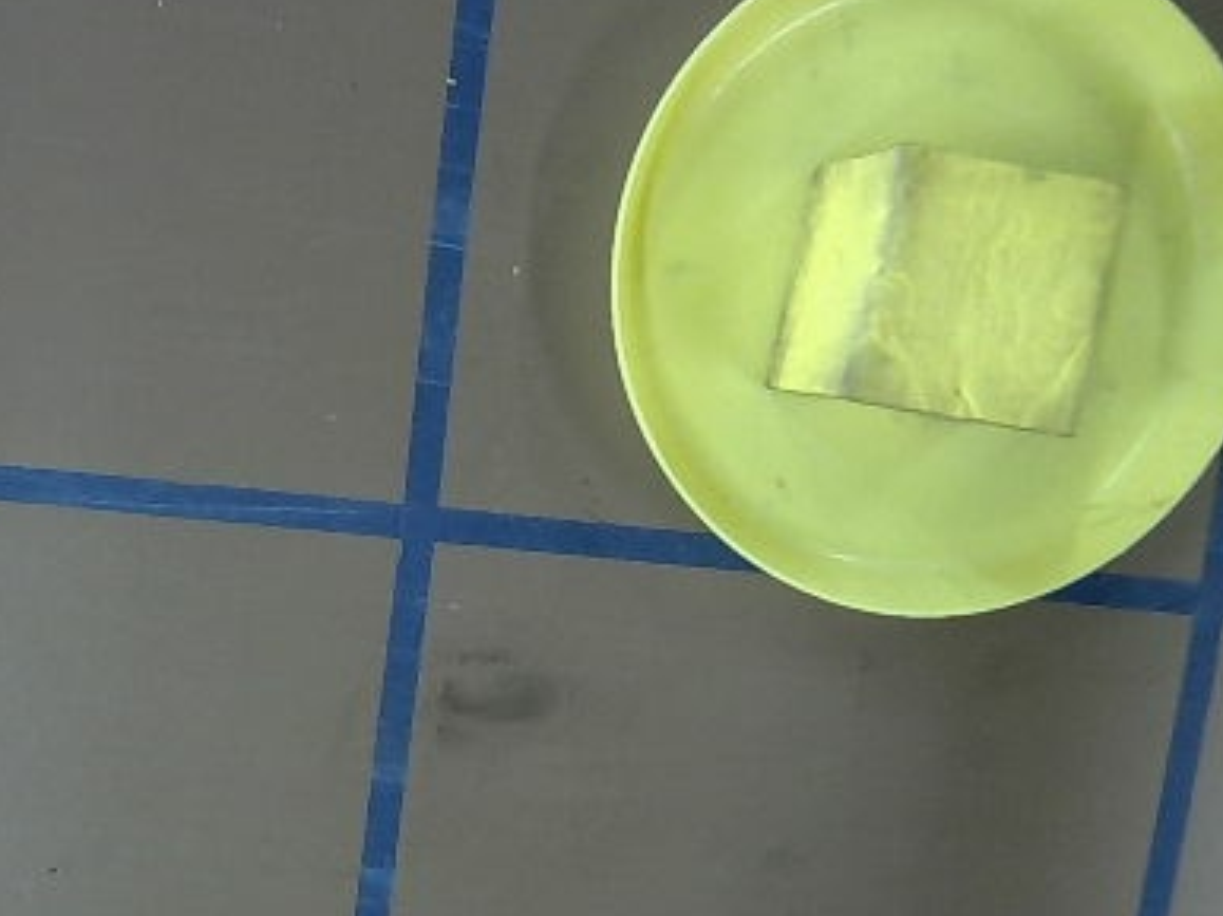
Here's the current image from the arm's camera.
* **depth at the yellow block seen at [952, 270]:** 0.350 m
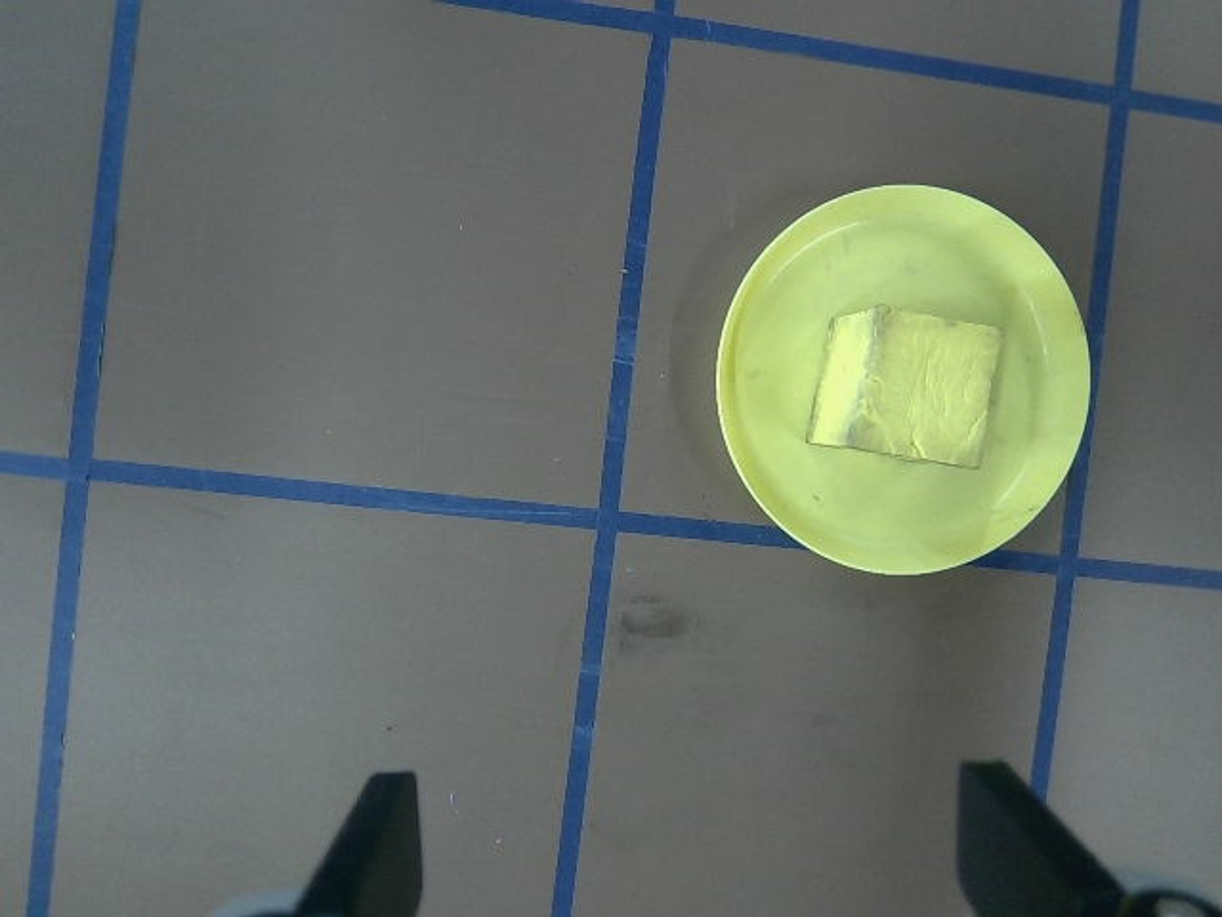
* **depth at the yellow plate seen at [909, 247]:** 0.432 m
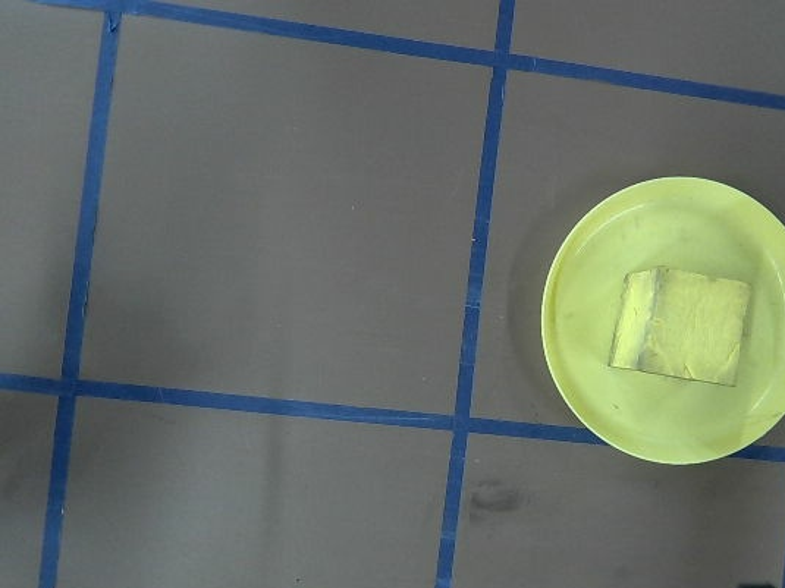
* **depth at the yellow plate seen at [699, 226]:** 0.451 m
